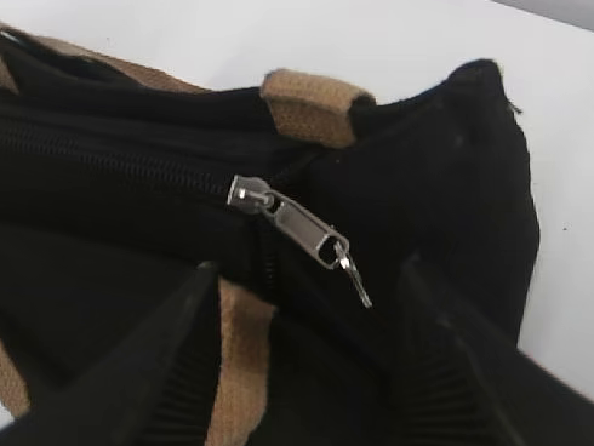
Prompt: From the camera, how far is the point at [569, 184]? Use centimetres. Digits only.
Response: 29.8

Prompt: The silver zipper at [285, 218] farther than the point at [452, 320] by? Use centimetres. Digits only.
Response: 4.0

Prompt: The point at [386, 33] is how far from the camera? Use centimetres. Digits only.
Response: 36.1

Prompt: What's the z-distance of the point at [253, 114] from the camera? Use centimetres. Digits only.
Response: 15.2

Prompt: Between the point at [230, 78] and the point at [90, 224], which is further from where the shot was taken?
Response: point at [230, 78]

